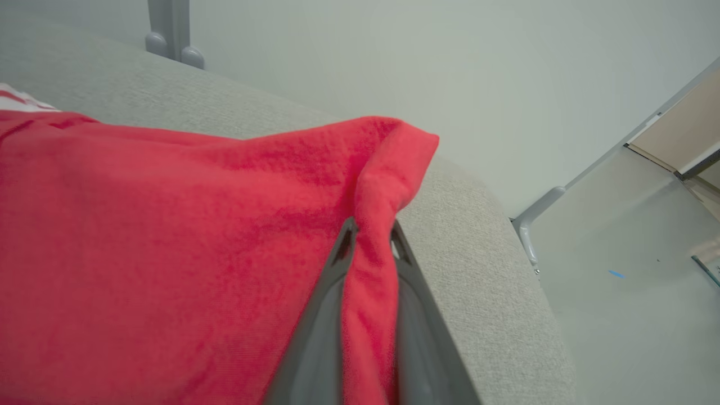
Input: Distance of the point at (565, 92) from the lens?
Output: about 22.4 inches
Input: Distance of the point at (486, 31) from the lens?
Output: about 19.5 inches
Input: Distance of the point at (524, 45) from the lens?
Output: about 20.0 inches
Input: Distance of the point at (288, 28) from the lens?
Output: about 19.7 inches
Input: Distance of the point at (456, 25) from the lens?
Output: about 19.3 inches
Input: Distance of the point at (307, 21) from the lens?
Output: about 19.3 inches
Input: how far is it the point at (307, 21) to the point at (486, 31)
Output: about 12.7 inches
